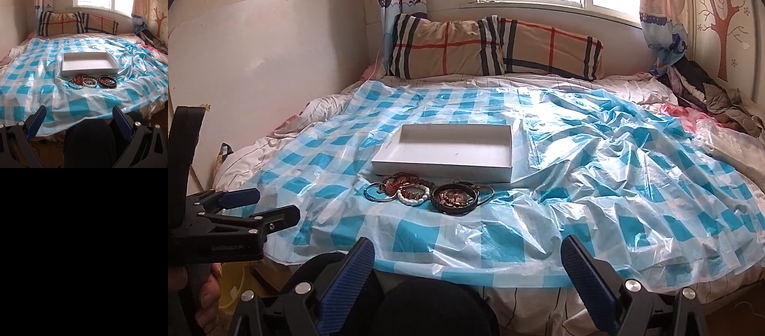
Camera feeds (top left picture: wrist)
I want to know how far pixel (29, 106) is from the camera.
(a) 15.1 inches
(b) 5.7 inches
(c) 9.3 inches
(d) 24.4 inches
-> c
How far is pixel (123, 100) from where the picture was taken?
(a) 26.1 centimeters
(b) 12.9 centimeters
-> a
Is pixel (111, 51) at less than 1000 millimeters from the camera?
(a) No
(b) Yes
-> b
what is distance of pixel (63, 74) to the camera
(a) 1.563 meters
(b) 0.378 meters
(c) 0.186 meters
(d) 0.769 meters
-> b
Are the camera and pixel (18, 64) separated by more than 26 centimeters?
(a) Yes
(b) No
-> a
